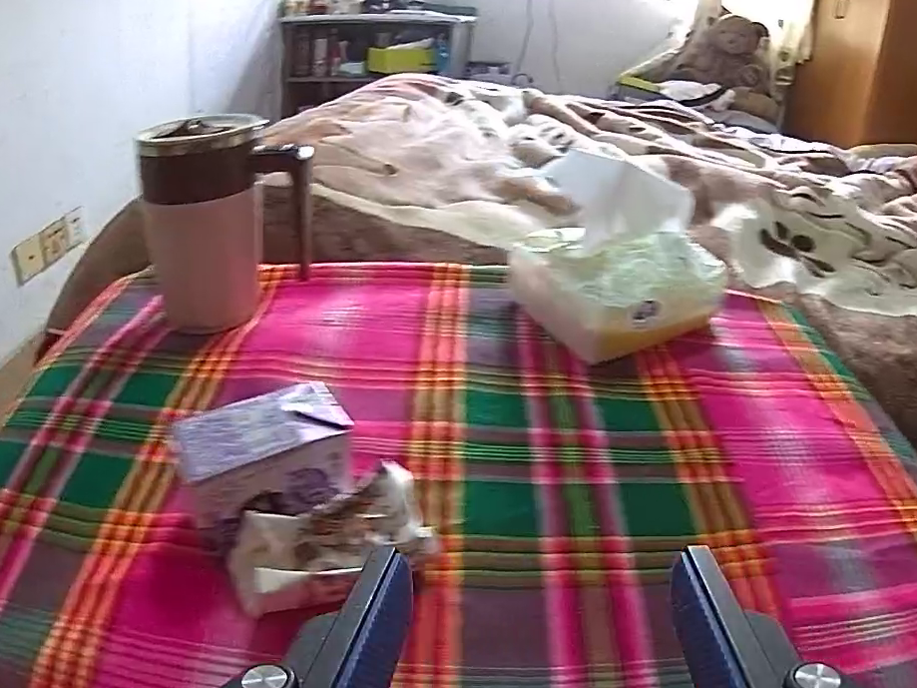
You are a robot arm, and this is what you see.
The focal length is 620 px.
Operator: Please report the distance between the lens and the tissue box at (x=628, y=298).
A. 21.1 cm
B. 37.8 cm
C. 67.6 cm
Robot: B
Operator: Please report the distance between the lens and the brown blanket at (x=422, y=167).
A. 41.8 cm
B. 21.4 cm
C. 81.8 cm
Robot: C
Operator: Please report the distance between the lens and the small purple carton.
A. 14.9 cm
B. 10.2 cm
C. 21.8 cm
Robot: C
